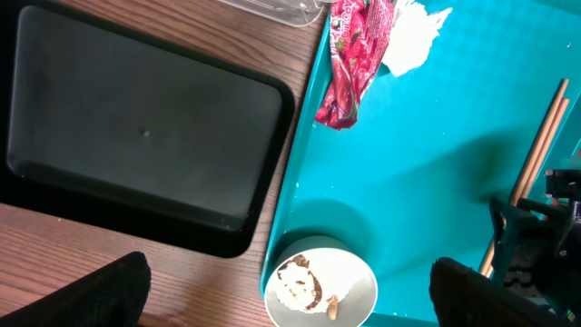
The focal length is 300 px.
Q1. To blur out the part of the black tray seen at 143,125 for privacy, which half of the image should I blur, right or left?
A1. left

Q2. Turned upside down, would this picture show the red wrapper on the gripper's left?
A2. yes

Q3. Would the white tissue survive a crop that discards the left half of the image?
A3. yes

